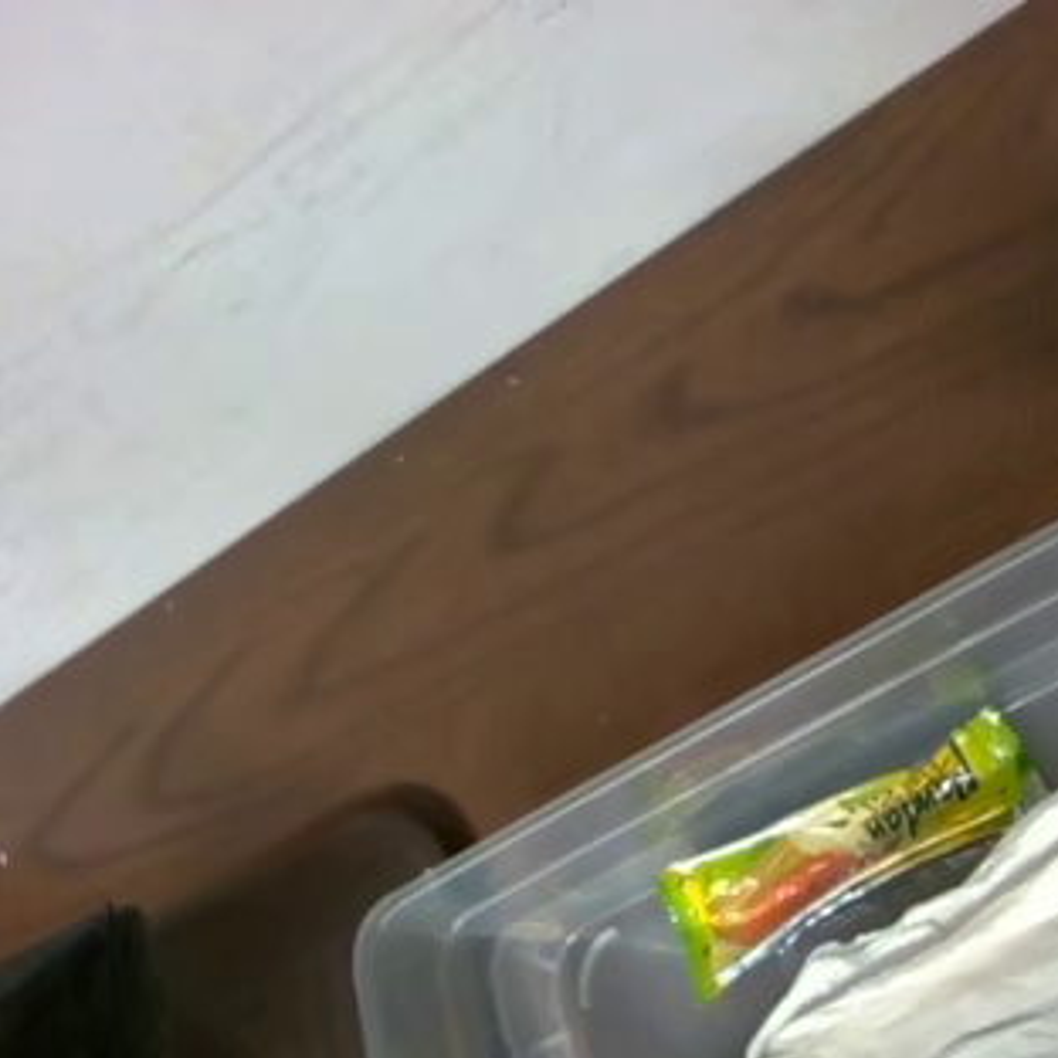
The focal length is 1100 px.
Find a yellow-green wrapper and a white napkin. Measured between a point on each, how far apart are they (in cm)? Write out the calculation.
Yellow-green wrapper: at (846, 852), depth ≈ 35.8 cm
White napkin: at (974, 998), depth ≈ 32.9 cm
Offset in the image plane ≈ 5.1 cm
Depth offset = 35.8 - 32.9 = 2.9 cm
Straight-line distance = √(offset in the image plane² + depth offset²) = √(5.1² + 2.9²) = 5.9 cm
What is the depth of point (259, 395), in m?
0.515
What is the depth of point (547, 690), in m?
0.470
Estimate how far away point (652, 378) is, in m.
0.496
